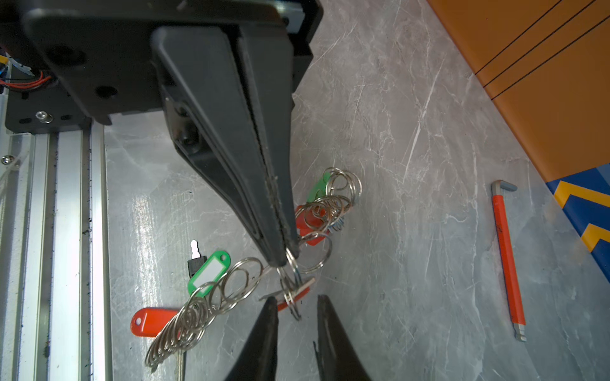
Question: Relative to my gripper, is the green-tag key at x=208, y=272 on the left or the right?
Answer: Left!

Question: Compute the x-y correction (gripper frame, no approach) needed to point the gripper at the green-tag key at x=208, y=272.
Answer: You'd move 8.9 cm to the left and 8.8 cm down.

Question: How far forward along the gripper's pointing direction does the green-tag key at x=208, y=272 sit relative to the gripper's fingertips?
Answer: 9.8 cm from the fingertips.

